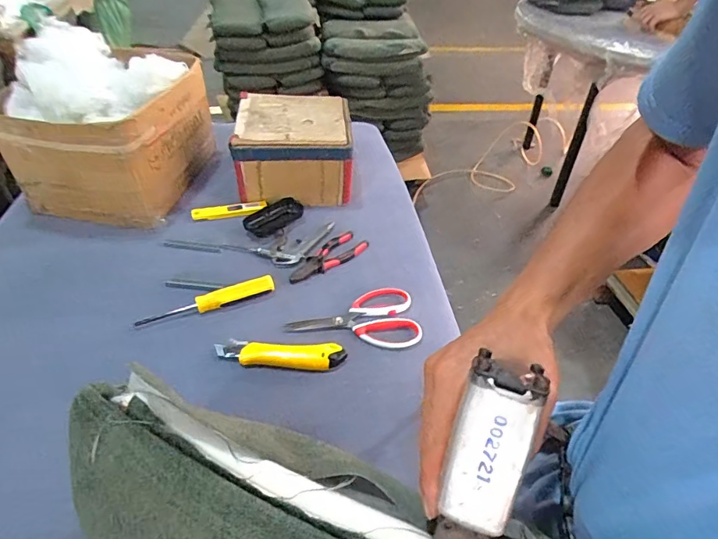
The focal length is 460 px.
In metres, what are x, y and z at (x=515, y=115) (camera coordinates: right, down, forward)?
(0.906, -0.892, 2.655)

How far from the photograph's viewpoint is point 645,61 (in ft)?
5.401

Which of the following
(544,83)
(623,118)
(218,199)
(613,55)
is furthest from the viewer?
(544,83)

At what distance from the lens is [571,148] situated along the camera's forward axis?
6.963ft

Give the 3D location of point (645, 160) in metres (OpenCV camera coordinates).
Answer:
(0.220, -0.084, 0.353)

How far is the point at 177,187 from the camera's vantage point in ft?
2.840

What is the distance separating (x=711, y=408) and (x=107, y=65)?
39.99 inches

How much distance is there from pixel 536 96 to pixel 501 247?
2.910 feet

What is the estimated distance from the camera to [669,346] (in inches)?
9.86

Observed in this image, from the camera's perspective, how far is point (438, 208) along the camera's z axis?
7.479 feet

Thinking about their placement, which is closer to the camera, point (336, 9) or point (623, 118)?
point (623, 118)

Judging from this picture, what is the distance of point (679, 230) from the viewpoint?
0.261 metres

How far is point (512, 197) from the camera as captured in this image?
242.5 centimetres

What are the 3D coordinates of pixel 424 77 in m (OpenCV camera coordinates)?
(0.296, -0.871, 2.085)

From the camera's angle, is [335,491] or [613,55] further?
[613,55]

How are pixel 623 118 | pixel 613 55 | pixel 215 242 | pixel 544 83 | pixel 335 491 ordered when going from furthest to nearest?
pixel 544 83, pixel 623 118, pixel 613 55, pixel 215 242, pixel 335 491

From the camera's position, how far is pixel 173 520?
30.8cm

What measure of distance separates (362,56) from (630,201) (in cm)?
190.6

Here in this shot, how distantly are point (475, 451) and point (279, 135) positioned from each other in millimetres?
717

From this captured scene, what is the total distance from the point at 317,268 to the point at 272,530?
497 millimetres

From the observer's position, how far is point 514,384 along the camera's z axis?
0.805 feet

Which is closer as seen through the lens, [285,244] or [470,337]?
[470,337]

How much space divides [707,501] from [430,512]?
0.477 ft
